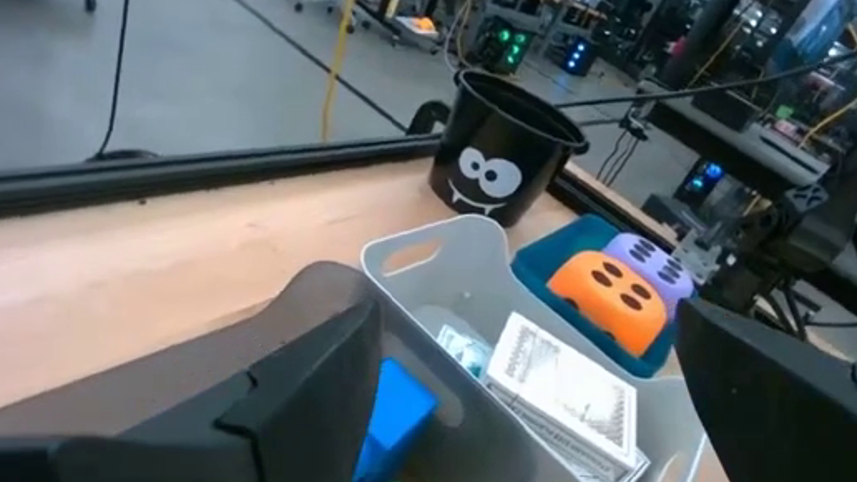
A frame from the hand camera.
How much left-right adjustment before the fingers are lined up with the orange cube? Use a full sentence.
In the left-right direction, the orange cube is displaced from the claw by 7.2 cm to the right.
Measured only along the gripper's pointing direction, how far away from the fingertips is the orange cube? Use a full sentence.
The approach depth from the fingertips to the orange cube is about 24.1 cm.
